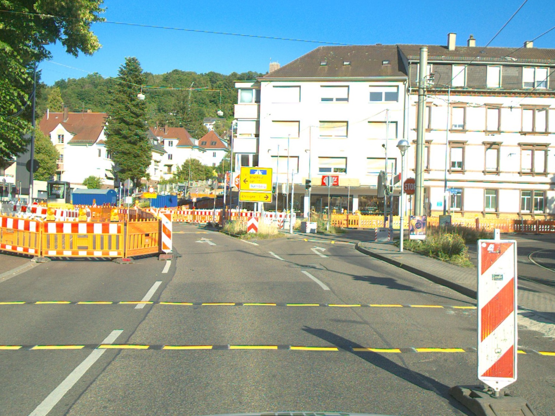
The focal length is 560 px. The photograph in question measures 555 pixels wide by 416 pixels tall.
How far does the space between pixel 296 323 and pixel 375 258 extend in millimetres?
10859

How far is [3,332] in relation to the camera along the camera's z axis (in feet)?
22.2

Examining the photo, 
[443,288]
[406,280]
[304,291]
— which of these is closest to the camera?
[304,291]

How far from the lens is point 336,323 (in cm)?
752

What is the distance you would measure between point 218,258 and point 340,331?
9.88 m

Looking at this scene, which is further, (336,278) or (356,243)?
(356,243)

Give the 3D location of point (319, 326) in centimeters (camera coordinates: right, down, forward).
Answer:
(55, 147, 731)

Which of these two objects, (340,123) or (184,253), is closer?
(184,253)

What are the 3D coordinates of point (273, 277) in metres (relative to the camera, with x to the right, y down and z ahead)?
(-0.10, 1.43, 12.12)

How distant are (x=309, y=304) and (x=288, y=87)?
42.5 metres

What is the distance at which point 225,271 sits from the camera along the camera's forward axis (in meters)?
13.2

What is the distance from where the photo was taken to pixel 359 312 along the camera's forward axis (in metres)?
8.44

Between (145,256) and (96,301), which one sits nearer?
(96,301)

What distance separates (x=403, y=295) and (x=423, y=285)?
1.67 m

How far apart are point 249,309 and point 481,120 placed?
44062 millimetres

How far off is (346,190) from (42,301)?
134ft

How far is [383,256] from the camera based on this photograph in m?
17.7

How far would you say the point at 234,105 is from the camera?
5086 cm

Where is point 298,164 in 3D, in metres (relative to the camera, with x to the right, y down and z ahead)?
(1.87, -3.66, 49.38)

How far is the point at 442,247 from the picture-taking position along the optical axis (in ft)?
57.1

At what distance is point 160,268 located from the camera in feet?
44.5

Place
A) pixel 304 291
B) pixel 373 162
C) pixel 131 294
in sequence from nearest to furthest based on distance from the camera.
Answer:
pixel 131 294 < pixel 304 291 < pixel 373 162

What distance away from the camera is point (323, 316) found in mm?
7968
